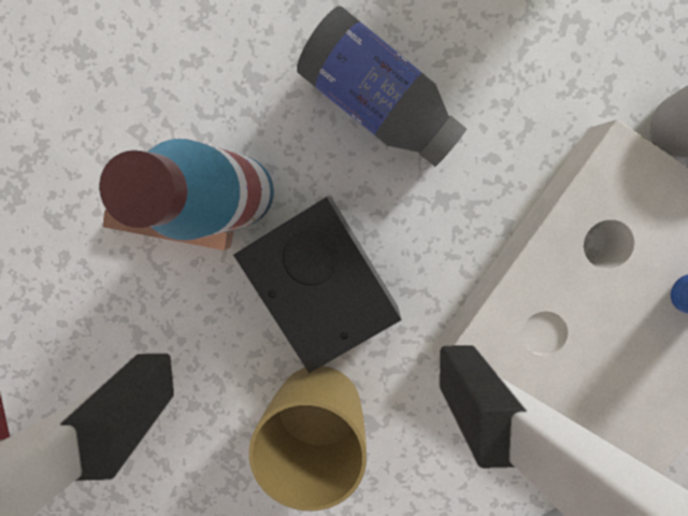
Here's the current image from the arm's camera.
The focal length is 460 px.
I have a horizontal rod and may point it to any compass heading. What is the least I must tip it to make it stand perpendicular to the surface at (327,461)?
5 degrees.
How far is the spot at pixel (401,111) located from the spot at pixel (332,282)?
11.1 cm.
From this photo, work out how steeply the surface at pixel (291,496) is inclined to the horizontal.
89 degrees.
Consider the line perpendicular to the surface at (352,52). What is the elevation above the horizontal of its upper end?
84 degrees.
